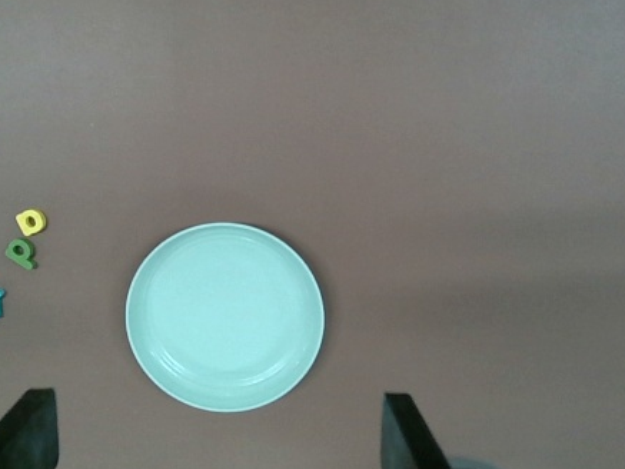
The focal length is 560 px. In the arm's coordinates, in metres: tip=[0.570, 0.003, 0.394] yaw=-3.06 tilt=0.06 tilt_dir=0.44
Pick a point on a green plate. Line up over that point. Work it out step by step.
Green plate: pixel (226, 318)
Spot straight below the gripper: (268, 209)
Offset right in the image ≈ -0.044 m
Offset up in the image ≈ -0.113 m
Image right, in the arm's axes = (cos(yaw), sin(yaw)) = (cos(-3.06), sin(-3.06)) = (-0.997, -0.082)
Image up, in the arm's axes = (-sin(yaw), cos(yaw)) = (0.082, -0.997)
Move = offset right × image right + offset up × image up = -0.044 × (-0.997, -0.082) + (-0.113) × (0.082, -0.997) = (0.035, 0.116) m
New position = tip + move = (0.570, 0.003) + (0.035, 0.116) = (0.605, 0.119) m
Length of the move = √(0.035² + 0.116²) = 0.121 m
Lined up before the move (within 0.02 m)? 0.121 ≥ 0.02, so no
